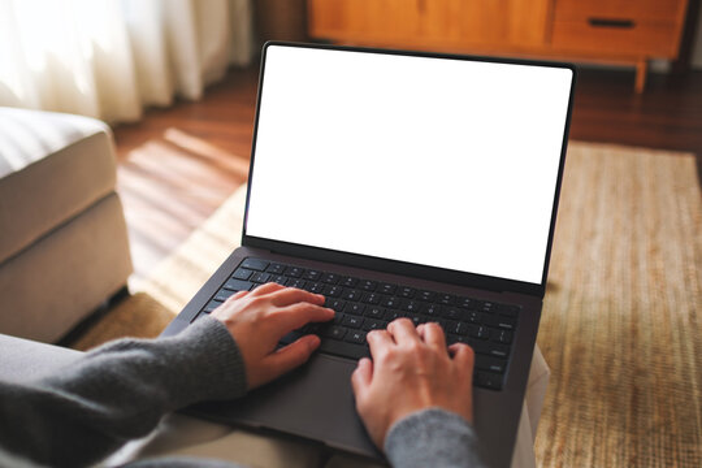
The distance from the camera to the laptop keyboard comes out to 91.7 centimetres.
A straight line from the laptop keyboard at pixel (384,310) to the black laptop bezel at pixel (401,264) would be 7.7 centimetres long.
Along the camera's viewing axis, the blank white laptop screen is 98.5 centimetres out.
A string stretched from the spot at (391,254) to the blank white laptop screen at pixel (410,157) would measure 9.9 centimetres.
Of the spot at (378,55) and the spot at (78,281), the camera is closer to the spot at (378,55).
